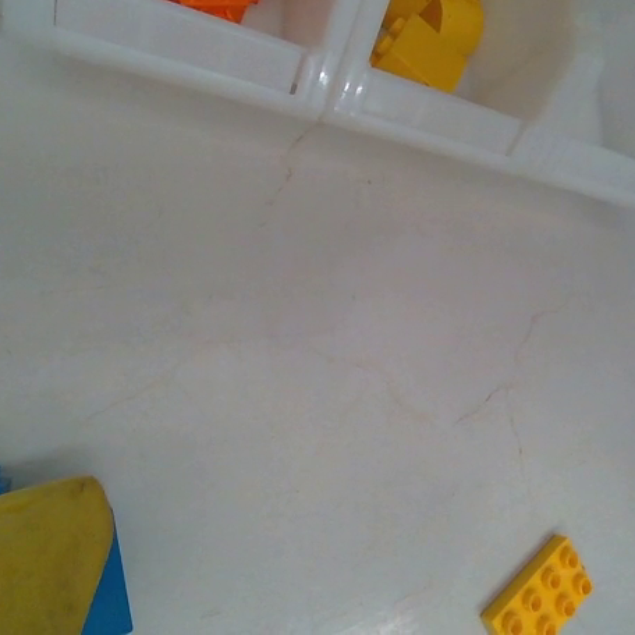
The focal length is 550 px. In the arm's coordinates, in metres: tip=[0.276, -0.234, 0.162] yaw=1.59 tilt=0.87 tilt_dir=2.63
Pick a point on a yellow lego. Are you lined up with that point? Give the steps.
Yellow lego: pixel (546, 592)
Going straight down, the gripper lands at: (192, 475)
Offset right in the image ≈ 0.177 m
Offset up in the image ≈ -0.061 m
Image right, in the arm's axes = (cos(yaw), sin(yaw)) = (cos(1.59), sin(1.59)) = (-0.019, 1.000)
Image up, in the arm's axes = (-sin(yaw), cos(yaw)) = (-1.000, -0.019)
Move = offset right × image right + offset up × image up = 0.177 × (-0.019, 1.000) + (-0.061) × (-1.000, -0.019) = (0.058, 0.178) m
Target = tip + move = (0.276, -0.234) + (0.058, 0.178) = (0.334, -0.056) m
Length of the move = √(0.058² + 0.178²) = 0.187 m
Lined up (within 0.02 m)? 0.187 ≥ 0.02, so no
